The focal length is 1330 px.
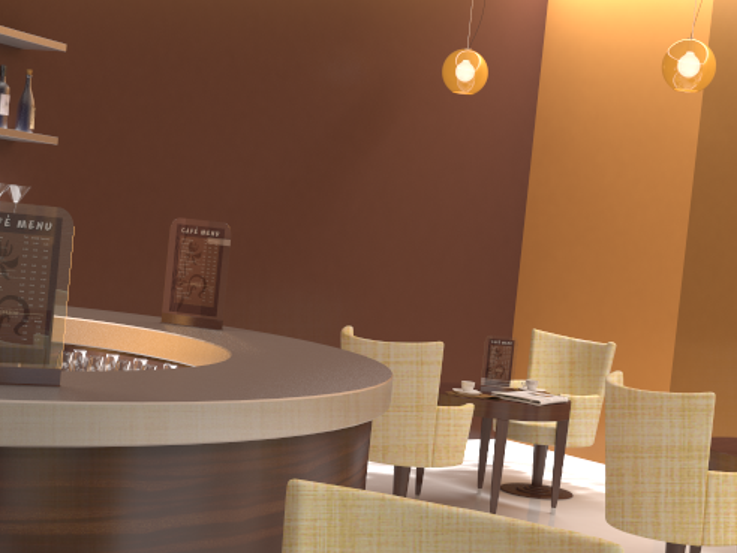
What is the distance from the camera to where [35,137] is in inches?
252

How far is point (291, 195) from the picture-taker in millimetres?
8402

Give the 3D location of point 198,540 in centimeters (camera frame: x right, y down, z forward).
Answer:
(-41, 63, 323)

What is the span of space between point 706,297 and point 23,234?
20.5 ft

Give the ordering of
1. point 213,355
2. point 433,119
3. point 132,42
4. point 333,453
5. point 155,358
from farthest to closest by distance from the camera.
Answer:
point 433,119, point 132,42, point 155,358, point 213,355, point 333,453

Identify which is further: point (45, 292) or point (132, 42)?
point (132, 42)

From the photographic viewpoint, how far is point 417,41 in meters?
9.06

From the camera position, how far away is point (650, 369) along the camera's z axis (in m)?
8.91

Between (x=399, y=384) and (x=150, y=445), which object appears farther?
(x=399, y=384)

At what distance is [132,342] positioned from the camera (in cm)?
499

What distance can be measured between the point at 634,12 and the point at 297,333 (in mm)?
3264

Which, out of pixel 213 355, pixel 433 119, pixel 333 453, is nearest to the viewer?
pixel 333 453

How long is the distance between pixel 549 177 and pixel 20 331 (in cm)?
700

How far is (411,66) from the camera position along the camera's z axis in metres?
9.04

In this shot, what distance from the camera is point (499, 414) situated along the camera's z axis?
24.0ft

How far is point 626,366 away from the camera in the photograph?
9.07 metres

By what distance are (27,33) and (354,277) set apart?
316 centimetres

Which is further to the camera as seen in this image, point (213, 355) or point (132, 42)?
point (132, 42)

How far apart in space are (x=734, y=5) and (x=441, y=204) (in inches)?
94.7

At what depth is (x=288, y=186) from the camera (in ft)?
27.5

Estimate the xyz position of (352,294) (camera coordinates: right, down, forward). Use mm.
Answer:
(-99, 120, 8866)

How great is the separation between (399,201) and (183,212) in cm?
184

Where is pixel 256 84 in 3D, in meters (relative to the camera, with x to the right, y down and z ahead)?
(-0.66, -1.15, 8.10)
